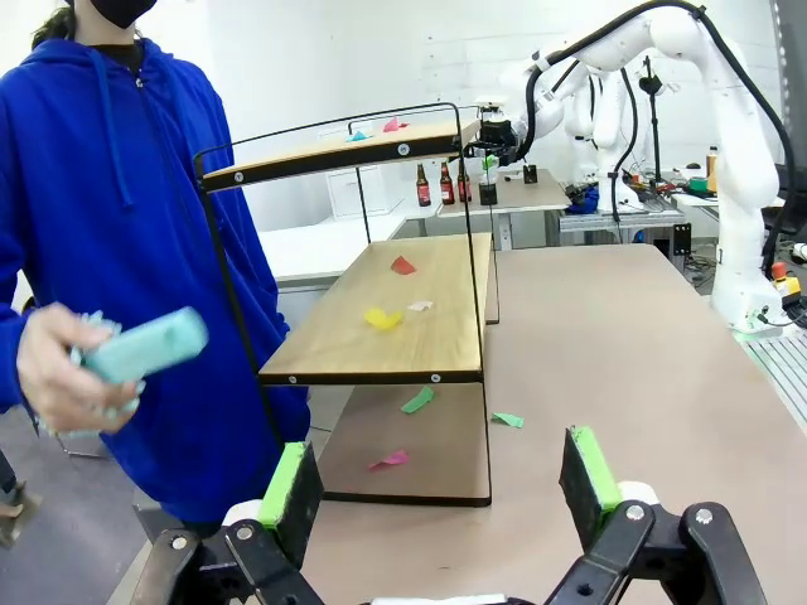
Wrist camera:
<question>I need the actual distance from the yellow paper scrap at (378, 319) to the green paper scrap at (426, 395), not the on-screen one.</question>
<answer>about 198 mm</answer>
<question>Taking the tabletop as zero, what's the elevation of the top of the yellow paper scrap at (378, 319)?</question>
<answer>about 170 mm</answer>
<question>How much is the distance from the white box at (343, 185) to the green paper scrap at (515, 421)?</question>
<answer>about 1651 mm</answer>
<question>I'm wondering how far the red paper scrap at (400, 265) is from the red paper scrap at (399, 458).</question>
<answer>about 247 mm</answer>
